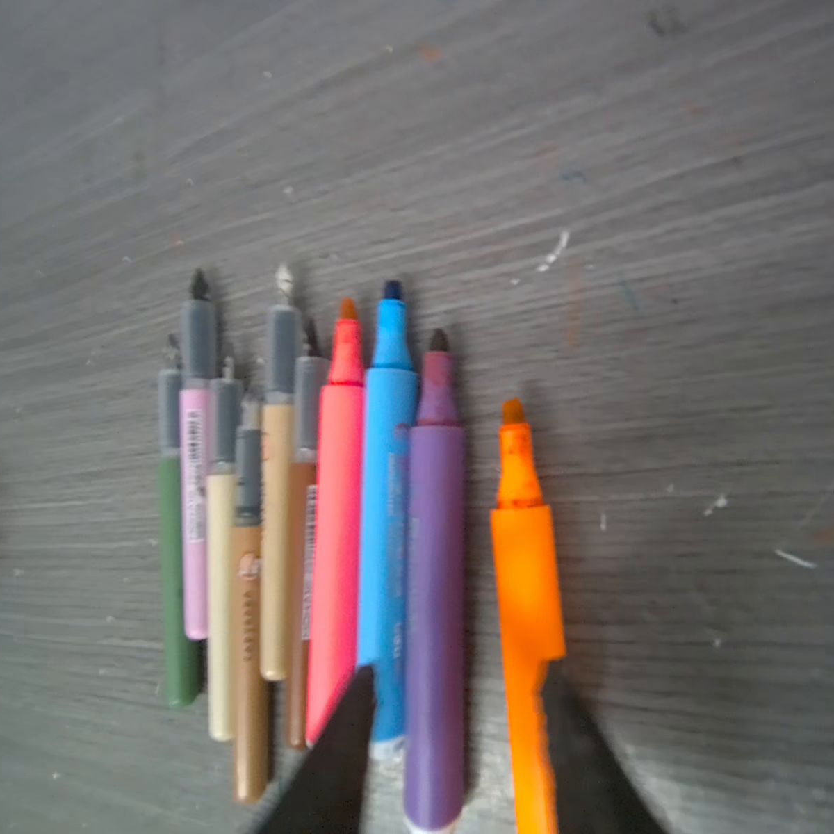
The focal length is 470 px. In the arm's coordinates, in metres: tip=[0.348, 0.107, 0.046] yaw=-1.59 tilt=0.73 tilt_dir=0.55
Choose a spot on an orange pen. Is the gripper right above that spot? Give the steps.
Orange pen: pixel (521, 516)
Where the gripper would land: (499, 653)
Gap right in the picture: about 0.007 m
Gap up in the picture: about 0.031 m
Picture right, in the arm's axes = (cos(yaw), sin(yaw)) = (cos(-1.59), sin(-1.59)) = (-0.019, -1.000)
Picture up, in the arm's axes = (-sin(yaw), cos(yaw)) = (1.000, -0.019)
Move = gap right * picture right + gap up * picture up = 0.007 * (-0.019, -1.000) + 0.031 * (1.000, -0.019) = (0.031, -0.008) m
Goal = tip + move = (0.348, 0.107) + (0.031, -0.008) = (0.379, 0.099) m
Distance to move = sqrt(0.031^2 + (-0.008)^2) = 0.032 m
Lined up (within 0.02 m)? 0.032 >= 0.02, so no
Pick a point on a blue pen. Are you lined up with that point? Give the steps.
Blue pen: pixel (391, 377)
Where the gripper would land: (499, 653)
Gap right in the picture: about -0.029 m
Gap up in the picture: about 0.066 m
Picture right, in the arm's axes = (cos(yaw), sin(yaw)) = (cos(-1.59), sin(-1.59)) = (-0.019, -1.000)
Picture up, in the arm's axes = (-sin(yaw), cos(yaw)) = (1.000, -0.019)
Move = gap right * picture right + gap up * picture up = -0.029 * (-0.019, -1.000) + 0.066 * (1.000, -0.019) = (0.067, 0.028) m
Goal = tip + move = (0.348, 0.107) + (0.067, 0.028) = (0.415, 0.135) m
Distance to move = sqrt(0.067^2 + 0.028^2) = 0.073 m
Lined up (within 0.02 m)? 0.073 >= 0.02, so no
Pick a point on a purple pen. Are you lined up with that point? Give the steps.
Purple pen: pixel (433, 769)
Where the gripper would land: (499, 653)
Gap right in the picture: about -0.018 m
Gap up in the picture: about -0.028 m
Picture right, in the arm's axes = (cos(yaw), sin(yaw)) = (cos(-1.59), sin(-1.59)) = (-0.019, -1.000)
Picture up, in the arm's axes = (-sin(yaw), cos(yaw)) = (1.000, -0.019)
Move = gap right * picture right + gap up * picture up = -0.018 * (-0.019, -1.000) + (-0.028) * (1.000, -0.019) = (-0.028, 0.019) m
Goal = tip + move = (0.348, 0.107) + (-0.028, 0.019) = (0.320, 0.126) m
Distance to move = sqrt((-0.028)^2 + 0.019^2) = 0.034 m
Lined up (within 0.02 m)? 0.034 >= 0.02, so no
